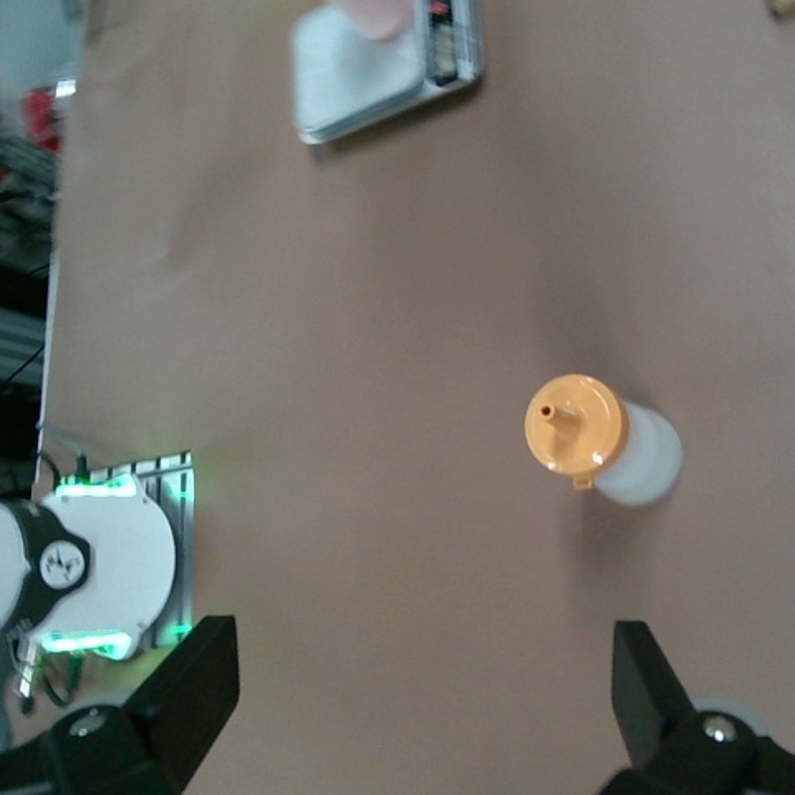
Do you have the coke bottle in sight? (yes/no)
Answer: No.
